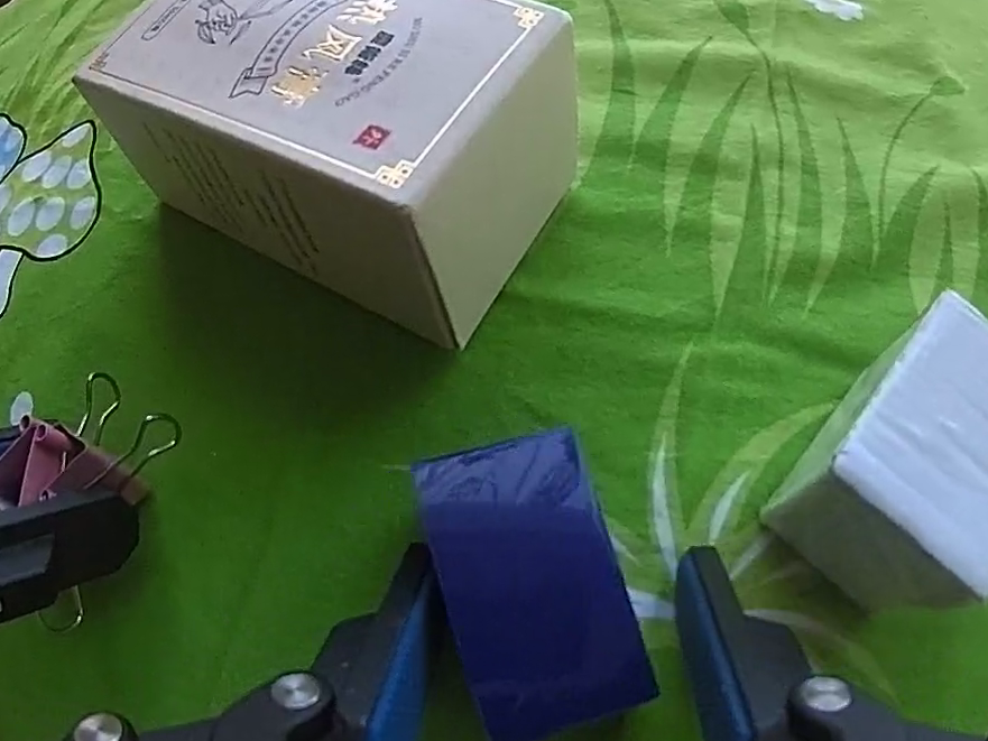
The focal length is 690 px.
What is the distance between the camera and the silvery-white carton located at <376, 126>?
10 cm.
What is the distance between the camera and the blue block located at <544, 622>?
10 cm.
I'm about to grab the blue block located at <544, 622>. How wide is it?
3 cm.
